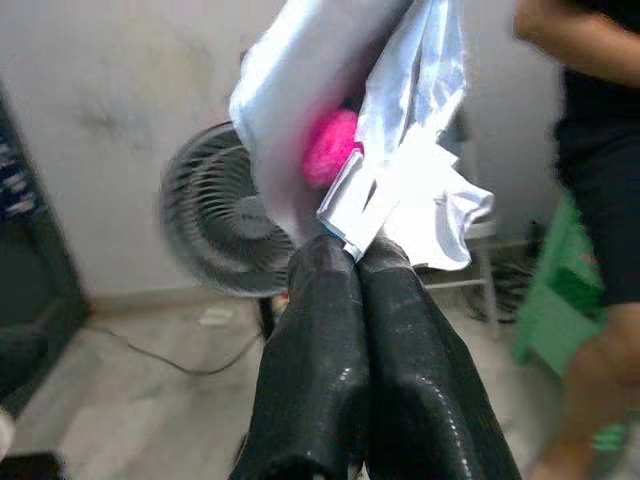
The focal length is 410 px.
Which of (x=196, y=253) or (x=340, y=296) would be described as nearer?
(x=340, y=296)

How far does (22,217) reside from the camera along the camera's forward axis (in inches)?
44.95

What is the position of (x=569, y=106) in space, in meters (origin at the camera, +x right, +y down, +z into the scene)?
(0.529, -0.274, 0.852)

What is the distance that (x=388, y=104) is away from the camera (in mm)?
100

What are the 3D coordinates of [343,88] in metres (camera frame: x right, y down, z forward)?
(0.006, -0.035, 0.097)

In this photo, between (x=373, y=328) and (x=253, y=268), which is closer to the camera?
(x=373, y=328)

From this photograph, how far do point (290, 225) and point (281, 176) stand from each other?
0.041 feet

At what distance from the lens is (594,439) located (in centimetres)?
82.1

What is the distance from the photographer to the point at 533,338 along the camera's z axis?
107.8 centimetres

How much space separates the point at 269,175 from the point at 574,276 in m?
1.041

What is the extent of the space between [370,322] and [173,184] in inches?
21.25

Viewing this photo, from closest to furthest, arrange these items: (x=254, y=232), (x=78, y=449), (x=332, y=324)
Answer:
(x=332, y=324) → (x=254, y=232) → (x=78, y=449)

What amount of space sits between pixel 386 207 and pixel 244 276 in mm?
536

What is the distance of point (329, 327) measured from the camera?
2.38 inches

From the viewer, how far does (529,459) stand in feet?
2.948

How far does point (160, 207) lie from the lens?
567mm

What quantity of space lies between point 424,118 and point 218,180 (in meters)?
0.499

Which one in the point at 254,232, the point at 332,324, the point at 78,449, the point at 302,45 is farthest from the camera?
the point at 78,449

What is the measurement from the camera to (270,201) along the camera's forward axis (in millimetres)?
98

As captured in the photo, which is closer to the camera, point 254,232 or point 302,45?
point 302,45

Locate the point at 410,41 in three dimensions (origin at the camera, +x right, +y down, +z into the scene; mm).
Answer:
(23, -47, 99)

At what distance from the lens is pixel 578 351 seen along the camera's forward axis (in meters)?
0.744
